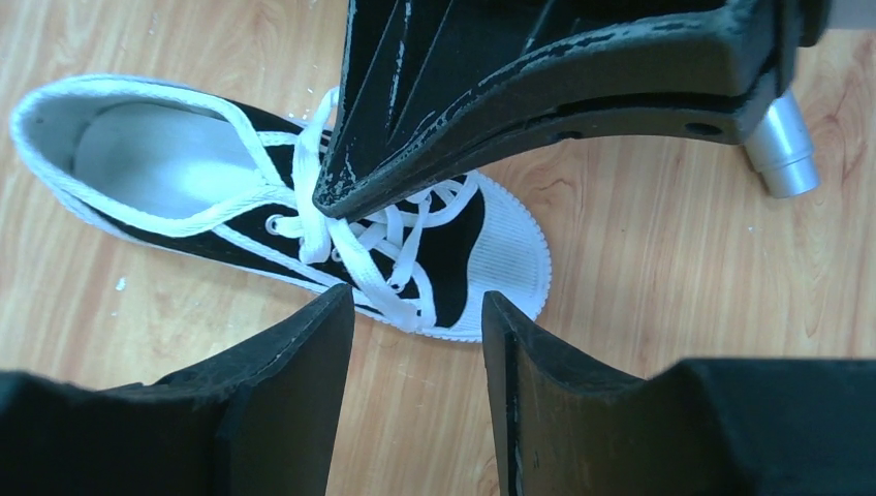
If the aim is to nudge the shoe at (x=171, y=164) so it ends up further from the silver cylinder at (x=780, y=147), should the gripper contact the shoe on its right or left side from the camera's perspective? right
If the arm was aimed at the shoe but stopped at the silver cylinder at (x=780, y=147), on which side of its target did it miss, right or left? right
